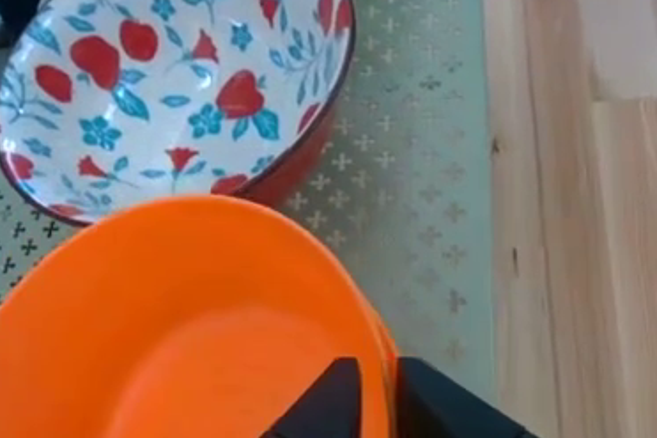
(1) Do I correct left or right to get aligned with the orange bowl @ 149,389? Format: JSON
Solution: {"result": "left"}
(2) remaining TCP advance to the orange bowl @ 149,389 (inches)? Format: JSON
Solution: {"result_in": 1.5}
